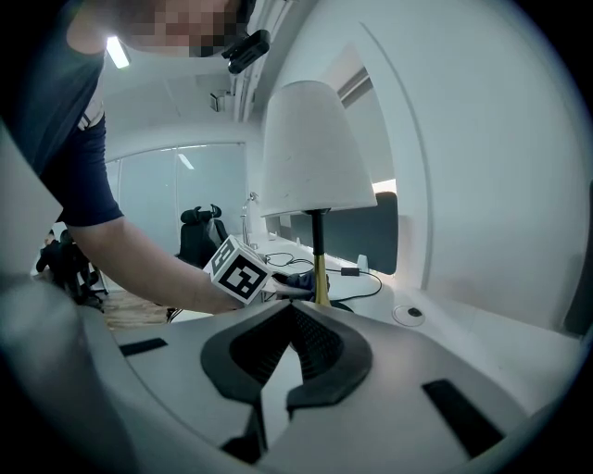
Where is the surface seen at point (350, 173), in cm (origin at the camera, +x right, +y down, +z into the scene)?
(5.3, -5.9, 12.7)

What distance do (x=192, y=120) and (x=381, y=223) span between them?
3099mm

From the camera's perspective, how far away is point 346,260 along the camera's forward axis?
540mm

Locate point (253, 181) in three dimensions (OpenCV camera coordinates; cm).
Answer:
(-73.2, -87.2, 222.8)

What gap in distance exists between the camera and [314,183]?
0.405 ft

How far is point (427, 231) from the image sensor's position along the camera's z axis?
305 mm

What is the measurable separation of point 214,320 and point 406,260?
0.49 m

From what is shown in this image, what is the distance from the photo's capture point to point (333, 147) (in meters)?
0.12

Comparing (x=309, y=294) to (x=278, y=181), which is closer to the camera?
(x=278, y=181)

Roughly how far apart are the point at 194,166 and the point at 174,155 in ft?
1.34

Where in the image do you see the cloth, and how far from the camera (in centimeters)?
(292,280), 27.8 centimeters

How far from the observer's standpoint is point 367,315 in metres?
0.25

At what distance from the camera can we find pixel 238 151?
208.4 cm

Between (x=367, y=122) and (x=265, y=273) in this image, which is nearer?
(x=265, y=273)

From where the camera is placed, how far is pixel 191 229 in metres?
1.31

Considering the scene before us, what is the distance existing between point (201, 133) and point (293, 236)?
95.87 inches

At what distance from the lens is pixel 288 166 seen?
0.435 feet

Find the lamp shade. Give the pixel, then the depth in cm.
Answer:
(311, 154), 12.5 cm

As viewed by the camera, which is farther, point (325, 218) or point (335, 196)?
point (325, 218)
